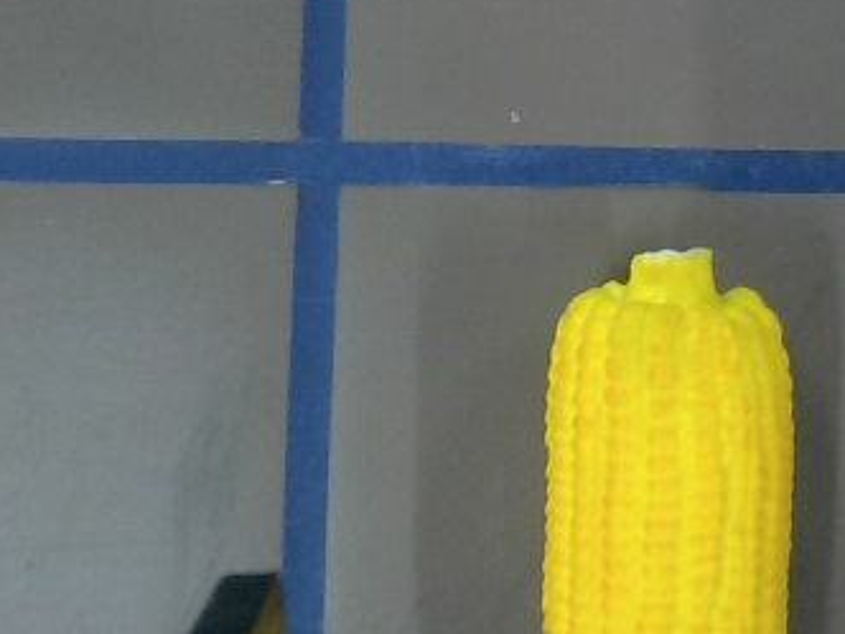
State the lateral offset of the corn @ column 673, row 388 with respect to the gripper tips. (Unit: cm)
1.1 cm to the right.
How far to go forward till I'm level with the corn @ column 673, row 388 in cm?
~7.1 cm.
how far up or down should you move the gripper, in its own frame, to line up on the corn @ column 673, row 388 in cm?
0.8 cm up.
